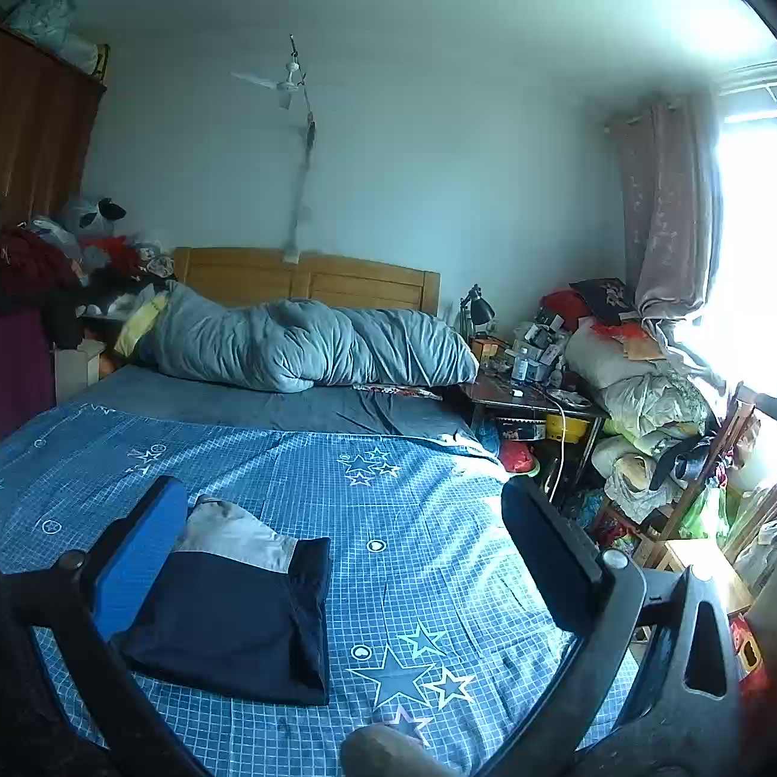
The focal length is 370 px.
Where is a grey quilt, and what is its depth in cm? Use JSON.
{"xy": [287, 346], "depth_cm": 127.5}
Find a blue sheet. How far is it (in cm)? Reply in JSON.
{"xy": [447, 643], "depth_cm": 40.1}
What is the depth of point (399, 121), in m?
1.576
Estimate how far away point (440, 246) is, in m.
1.781
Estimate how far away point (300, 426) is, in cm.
108.9
